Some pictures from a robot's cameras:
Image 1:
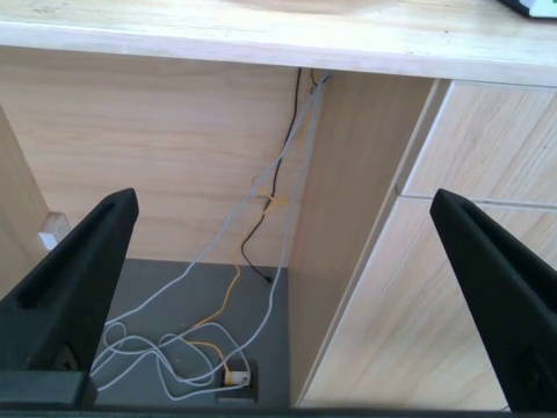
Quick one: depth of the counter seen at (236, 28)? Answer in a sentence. Relative to the camera, the counter seen at (236, 28) sits at a depth of 32.5 centimeters.
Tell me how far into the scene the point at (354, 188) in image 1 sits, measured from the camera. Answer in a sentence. The distance from the camera to the point at (354, 188) in image 1 is 58.6 centimeters.
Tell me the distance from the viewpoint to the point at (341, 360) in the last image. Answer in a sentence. The image puts the point at (341, 360) in the last image at a depth of 72.1 centimeters.
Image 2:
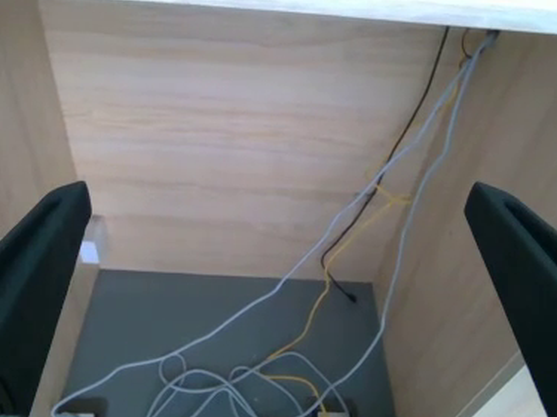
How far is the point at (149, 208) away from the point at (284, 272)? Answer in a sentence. The segment joining the point at (149, 208) and the point at (284, 272) has a length of 41.2 centimeters.
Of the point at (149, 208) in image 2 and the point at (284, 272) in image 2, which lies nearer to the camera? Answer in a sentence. Of the point at (149, 208) in image 2 and the point at (284, 272) in image 2, the shallower in depth is the point at (149, 208) in image 2.
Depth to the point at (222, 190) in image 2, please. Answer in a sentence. The distance from the camera to the point at (222, 190) in image 2 comes out to 116.3 centimeters.
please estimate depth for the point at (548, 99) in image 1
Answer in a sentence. The point at (548, 99) in image 1 is at a depth of 34.2 centimeters.
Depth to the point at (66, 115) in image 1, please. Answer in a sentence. From the lens, the point at (66, 115) in image 1 is about 95.7 centimeters away.
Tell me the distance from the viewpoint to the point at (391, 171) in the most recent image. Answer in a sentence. Along the camera's viewing axis, the point at (391, 171) in the most recent image is 112.2 centimeters out.
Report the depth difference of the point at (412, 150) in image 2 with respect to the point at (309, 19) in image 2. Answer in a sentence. How much farther the point at (412, 150) in image 2 is than the point at (309, 19) in image 2 from the camera: 19.5 centimeters.
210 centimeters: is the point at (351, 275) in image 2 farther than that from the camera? No
